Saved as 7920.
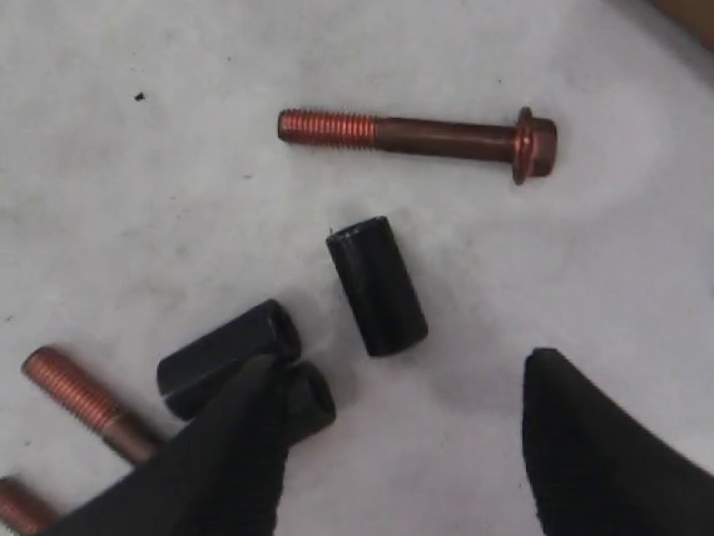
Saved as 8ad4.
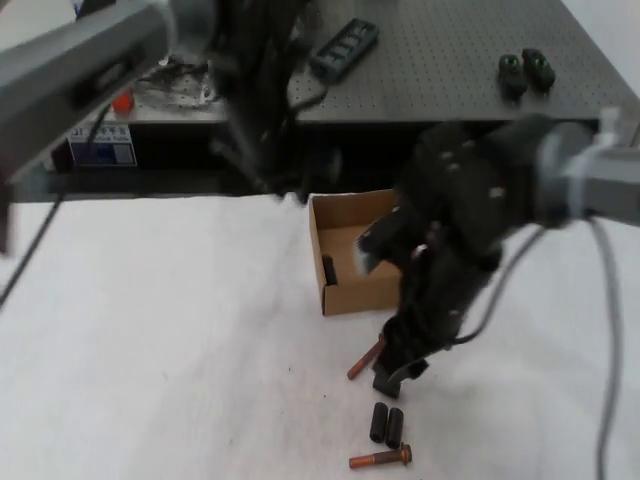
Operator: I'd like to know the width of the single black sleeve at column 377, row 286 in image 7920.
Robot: About 0.7 in across.
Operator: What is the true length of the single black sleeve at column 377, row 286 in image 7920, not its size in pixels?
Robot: close to 1.4 in
